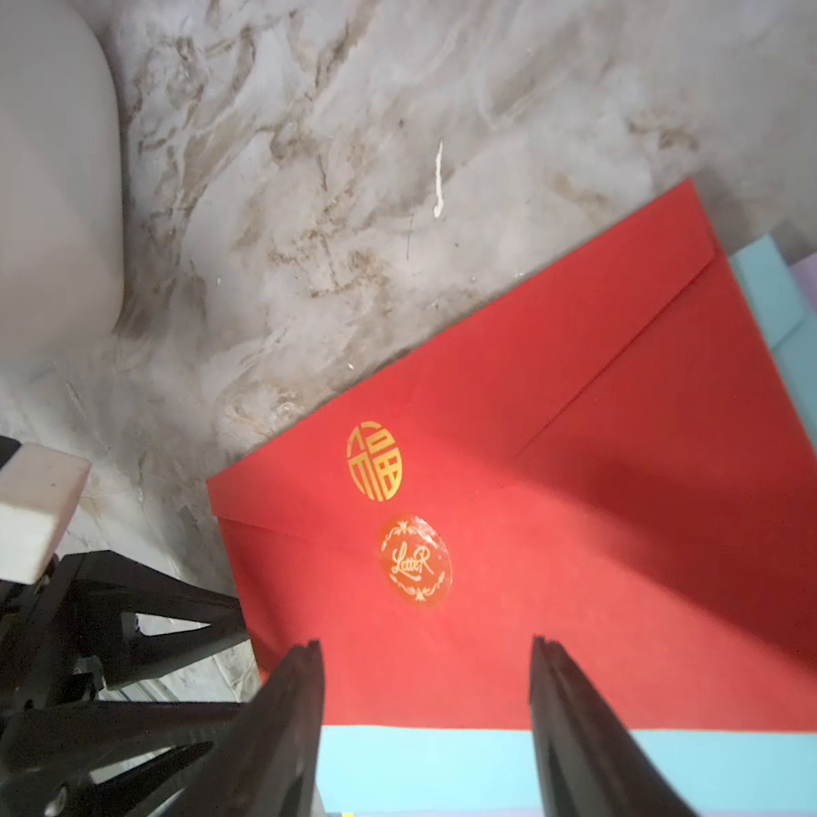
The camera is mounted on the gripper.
In the photo, does the red envelope @ (566,478) appear to the left of the hand?
=> no
if the hand moves 100 mm straight ahead, does it still fall short of the round seal @ (416,554)
=> no
In the approach direction, what's the distance between the fingertips and the red envelope @ (566,478)? Report lengths in millimetres.
=> 39 mm
